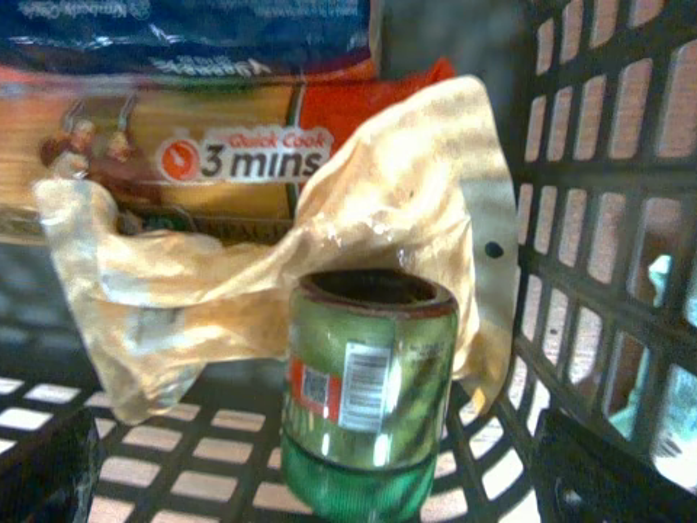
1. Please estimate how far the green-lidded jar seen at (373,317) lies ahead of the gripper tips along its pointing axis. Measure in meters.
0.067 m
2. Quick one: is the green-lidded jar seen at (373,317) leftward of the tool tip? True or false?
False
